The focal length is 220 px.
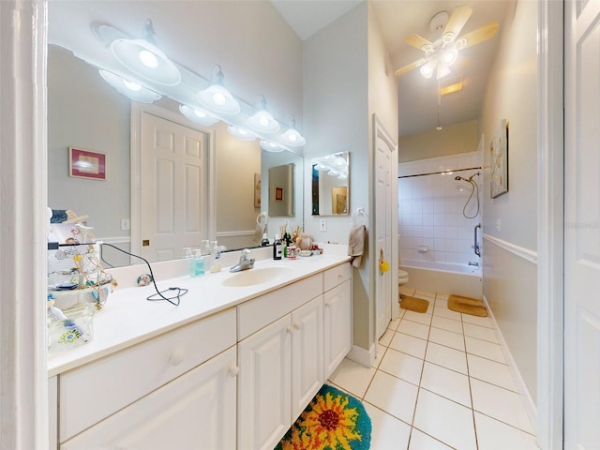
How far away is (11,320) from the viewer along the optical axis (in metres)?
0.24

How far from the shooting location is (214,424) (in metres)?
0.76

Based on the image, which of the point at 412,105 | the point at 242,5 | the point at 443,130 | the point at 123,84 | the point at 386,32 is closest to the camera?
the point at 123,84

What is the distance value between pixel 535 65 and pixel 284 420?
7.23 feet

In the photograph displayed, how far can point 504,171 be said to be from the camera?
5.57ft

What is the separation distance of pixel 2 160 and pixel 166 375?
646 mm

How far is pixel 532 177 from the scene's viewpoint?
1221mm

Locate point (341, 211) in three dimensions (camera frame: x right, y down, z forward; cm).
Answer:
(35, -11, 183)

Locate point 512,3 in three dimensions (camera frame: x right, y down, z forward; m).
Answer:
(1.53, -1.60, 1.59)

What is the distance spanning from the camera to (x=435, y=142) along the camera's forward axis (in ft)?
12.1

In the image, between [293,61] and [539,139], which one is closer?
[539,139]

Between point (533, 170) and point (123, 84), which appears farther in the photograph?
point (533, 170)

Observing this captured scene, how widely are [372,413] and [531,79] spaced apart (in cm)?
210

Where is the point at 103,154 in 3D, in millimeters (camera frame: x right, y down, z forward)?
(-863, -311, 965)

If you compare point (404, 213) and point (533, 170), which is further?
point (404, 213)

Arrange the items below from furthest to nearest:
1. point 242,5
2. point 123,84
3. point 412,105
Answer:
point 412,105
point 242,5
point 123,84

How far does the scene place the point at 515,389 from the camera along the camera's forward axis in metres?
1.42

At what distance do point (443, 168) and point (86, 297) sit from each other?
4.38m

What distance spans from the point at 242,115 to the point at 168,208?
83 cm

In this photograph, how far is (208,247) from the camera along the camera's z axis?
1.33 metres

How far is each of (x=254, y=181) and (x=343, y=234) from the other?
0.83 meters

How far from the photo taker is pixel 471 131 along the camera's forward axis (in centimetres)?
339

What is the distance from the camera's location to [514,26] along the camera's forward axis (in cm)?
155
